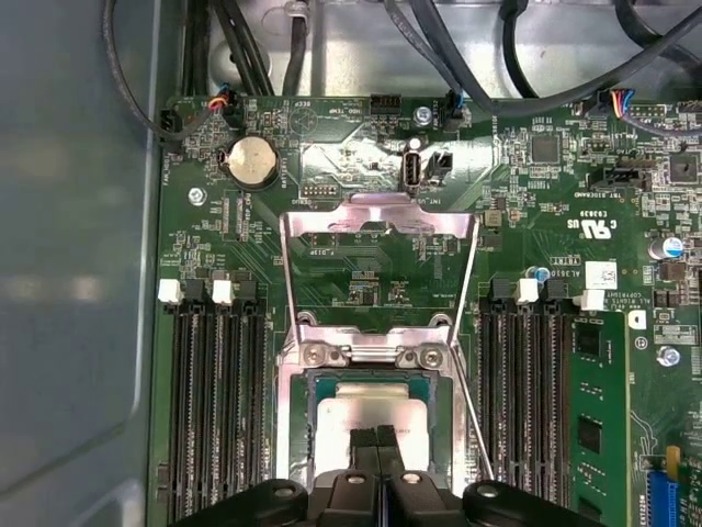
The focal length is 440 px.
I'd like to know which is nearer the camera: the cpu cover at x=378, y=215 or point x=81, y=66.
Point x=81, y=66.

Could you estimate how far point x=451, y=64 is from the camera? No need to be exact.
About 15 centimetres.

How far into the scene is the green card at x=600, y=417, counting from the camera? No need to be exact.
About 15 centimetres.

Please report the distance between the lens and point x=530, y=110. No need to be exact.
About 18 centimetres.

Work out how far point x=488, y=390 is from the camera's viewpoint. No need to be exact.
About 17 centimetres.

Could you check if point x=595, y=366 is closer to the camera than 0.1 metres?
Nope.

